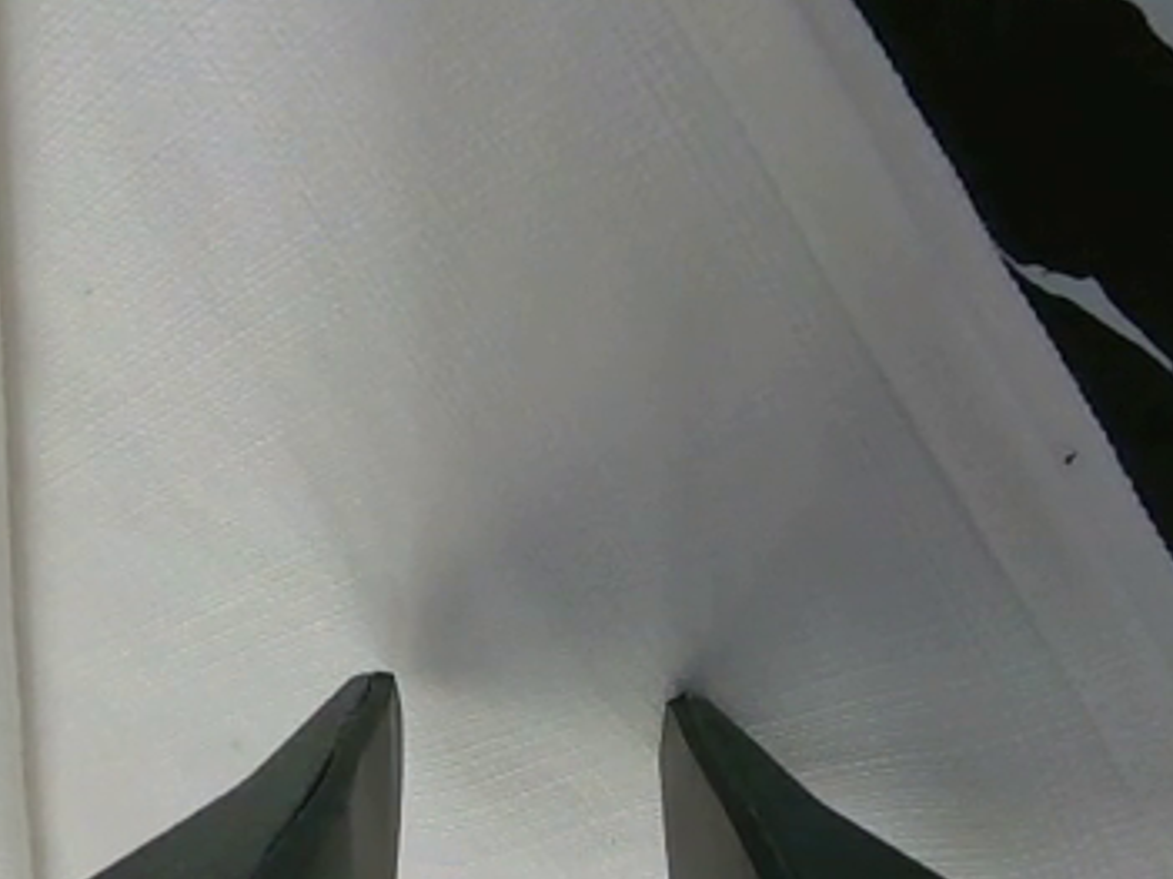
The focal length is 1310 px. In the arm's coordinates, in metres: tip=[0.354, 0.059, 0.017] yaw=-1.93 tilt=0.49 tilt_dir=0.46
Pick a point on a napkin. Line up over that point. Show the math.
Napkin: pixel (289, 238)
Going straight down, the gripper lands at: (540, 688)
Offset right in the image ~ -0.026 m
Offset up in the image ~ 0.053 m
Image right, in the arm's axes = (cos(yaw), sin(yaw)) = (cos(-1.93), sin(-1.93)) = (-0.352, -0.936)
Image up, in the arm's axes = (-sin(yaw), cos(yaw)) = (0.936, -0.352)
Move = offset right * image right + offset up * image up = -0.026 * (-0.352, -0.936) + 0.053 * (0.936, -0.352) = (0.059, 0.006) m
Goal = tip + move = (0.354, 0.059) + (0.059, 0.006) = (0.413, 0.065) m
Length of the move = sqrt(0.059**2 + 0.006**2) = 0.059 m
Already lined up (within 0.02 m)? 0.059 >= 0.02, so no
